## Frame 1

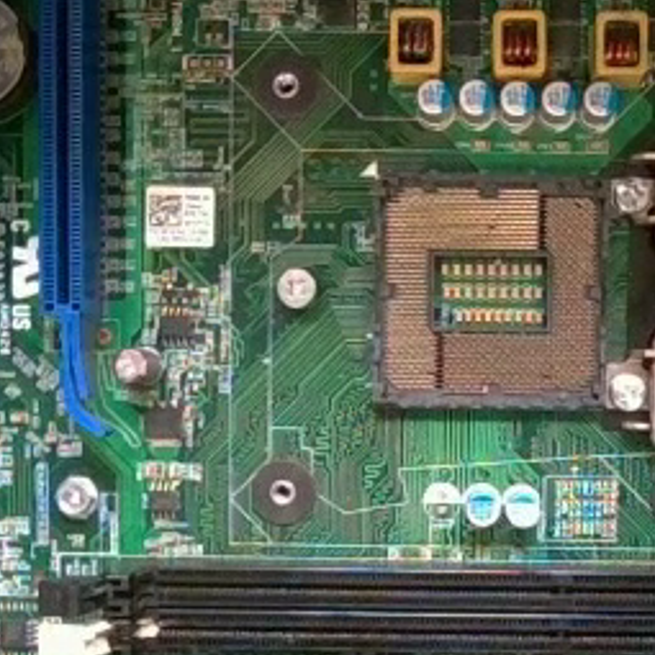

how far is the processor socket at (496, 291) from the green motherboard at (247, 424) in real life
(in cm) 5.3
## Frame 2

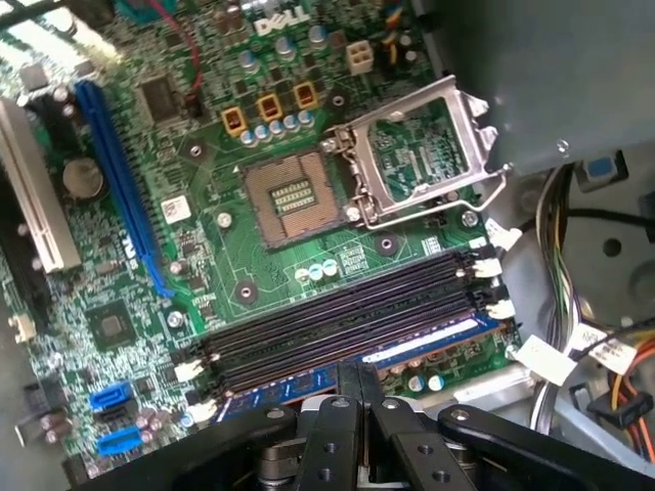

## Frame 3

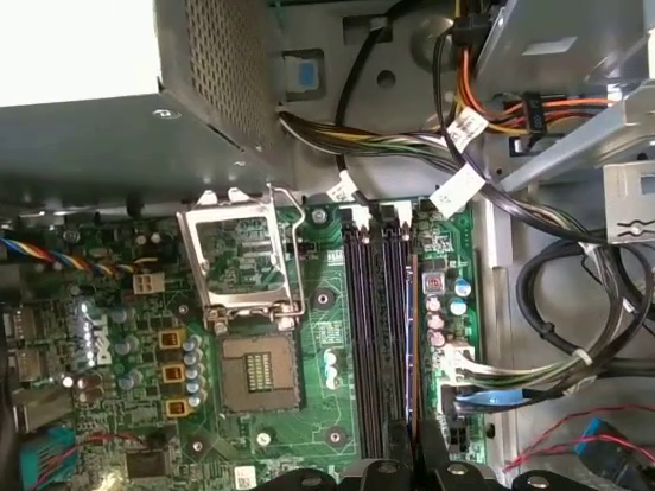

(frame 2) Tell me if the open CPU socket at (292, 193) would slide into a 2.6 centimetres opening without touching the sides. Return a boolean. false
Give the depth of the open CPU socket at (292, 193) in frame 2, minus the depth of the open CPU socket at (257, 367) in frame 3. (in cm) -4.8
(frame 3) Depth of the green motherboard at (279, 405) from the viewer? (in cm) 25.1
